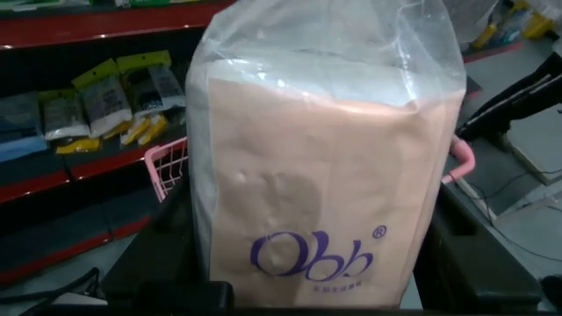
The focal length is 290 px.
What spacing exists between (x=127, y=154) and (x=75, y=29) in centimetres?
40.9

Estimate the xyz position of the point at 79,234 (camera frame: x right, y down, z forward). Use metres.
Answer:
(-0.732, 0.285, 1.051)

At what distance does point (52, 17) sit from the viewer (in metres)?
0.480

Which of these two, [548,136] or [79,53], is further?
[548,136]

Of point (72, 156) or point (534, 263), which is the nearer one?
point (72, 156)

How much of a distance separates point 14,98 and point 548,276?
2.224 metres

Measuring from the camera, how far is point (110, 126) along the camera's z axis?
808 millimetres

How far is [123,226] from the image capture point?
1094mm

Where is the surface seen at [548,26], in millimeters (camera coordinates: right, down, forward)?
(2576, -1249, 2766)

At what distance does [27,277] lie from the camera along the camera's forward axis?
3.262ft

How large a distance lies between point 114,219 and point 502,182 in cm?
213.7

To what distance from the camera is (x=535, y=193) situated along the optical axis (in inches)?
69.58

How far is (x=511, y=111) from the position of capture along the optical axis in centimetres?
171.3

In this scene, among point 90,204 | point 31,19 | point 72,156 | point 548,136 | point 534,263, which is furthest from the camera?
point 548,136

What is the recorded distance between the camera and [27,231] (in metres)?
1.006

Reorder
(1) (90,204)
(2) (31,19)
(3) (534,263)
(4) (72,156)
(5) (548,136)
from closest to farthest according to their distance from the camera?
(2) (31,19) < (4) (72,156) < (1) (90,204) < (3) (534,263) < (5) (548,136)

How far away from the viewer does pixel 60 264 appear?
40.66 inches

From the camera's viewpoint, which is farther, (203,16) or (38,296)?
(38,296)

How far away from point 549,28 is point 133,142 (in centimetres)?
377.8

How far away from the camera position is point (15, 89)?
0.790 meters

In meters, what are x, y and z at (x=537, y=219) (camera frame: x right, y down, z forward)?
(1.495, 0.365, 1.663)

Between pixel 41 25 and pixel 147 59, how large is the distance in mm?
426

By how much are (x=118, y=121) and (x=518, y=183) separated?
222.0 centimetres
